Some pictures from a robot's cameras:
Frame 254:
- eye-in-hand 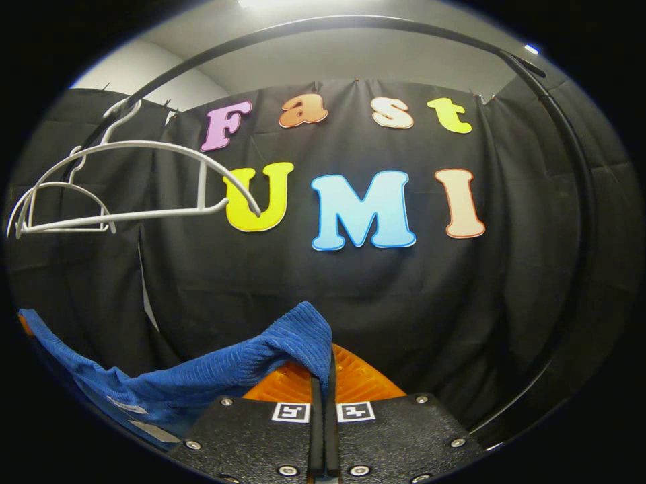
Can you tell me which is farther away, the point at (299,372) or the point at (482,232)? My answer is the point at (482,232).
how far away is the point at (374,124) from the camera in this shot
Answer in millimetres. 824 mm, roughly.
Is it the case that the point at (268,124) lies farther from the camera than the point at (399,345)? Yes
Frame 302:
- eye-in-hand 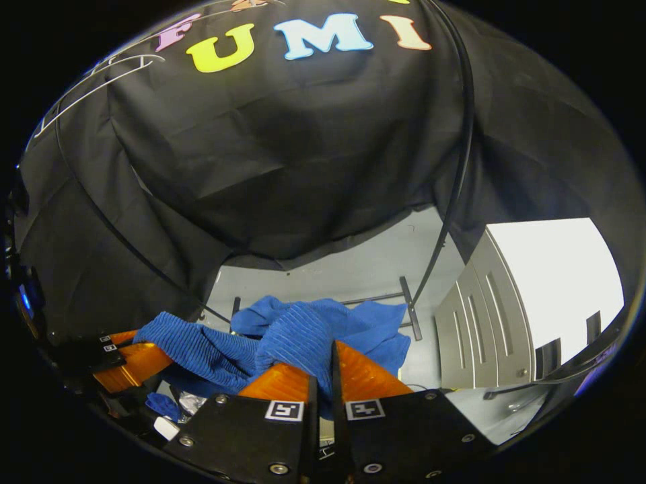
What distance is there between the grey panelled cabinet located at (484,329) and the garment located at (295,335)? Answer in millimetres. Roughly 514 mm in a straight line.
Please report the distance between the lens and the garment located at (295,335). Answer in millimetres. Somewhere near 114 mm.
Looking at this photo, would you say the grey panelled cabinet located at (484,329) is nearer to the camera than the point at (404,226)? Yes
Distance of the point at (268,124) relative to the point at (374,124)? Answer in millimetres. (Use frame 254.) Looks like 501 mm.
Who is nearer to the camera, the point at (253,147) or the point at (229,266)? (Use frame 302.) The closer one is the point at (253,147).
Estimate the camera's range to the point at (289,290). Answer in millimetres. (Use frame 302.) Its depth is about 1126 mm.
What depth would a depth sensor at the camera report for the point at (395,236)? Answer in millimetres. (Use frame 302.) Estimated at 1164 mm.
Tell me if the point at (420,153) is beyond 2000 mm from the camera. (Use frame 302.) No
